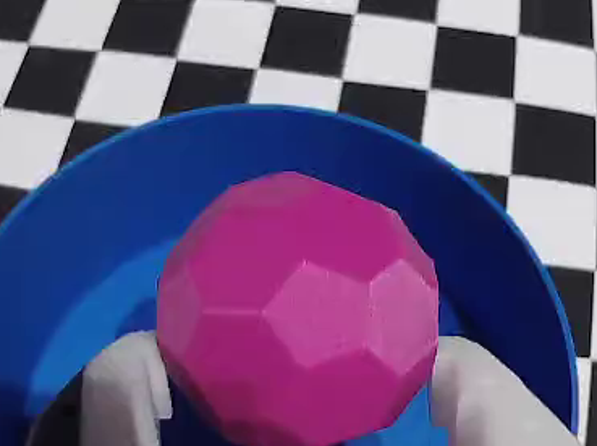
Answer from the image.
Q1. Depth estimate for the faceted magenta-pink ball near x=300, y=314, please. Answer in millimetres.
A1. The z-distance from the camera to the faceted magenta-pink ball near x=300, y=314 is 106 millimetres.

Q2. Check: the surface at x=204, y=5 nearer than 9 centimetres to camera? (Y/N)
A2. N.

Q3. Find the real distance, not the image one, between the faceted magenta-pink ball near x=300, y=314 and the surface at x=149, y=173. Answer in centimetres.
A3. The distance from the faceted magenta-pink ball near x=300, y=314 to the surface at x=149, y=173 is 6.5 centimetres.

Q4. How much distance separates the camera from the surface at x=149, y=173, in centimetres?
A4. Seen from the camera, the surface at x=149, y=173 lies at a depth of 16.2 centimetres.

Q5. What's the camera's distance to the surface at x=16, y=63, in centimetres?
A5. The surface at x=16, y=63 lies at roughly 20.9 centimetres from the camera.

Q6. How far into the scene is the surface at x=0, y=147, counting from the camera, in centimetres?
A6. The camera sees the surface at x=0, y=147 at a depth of 19.7 centimetres.

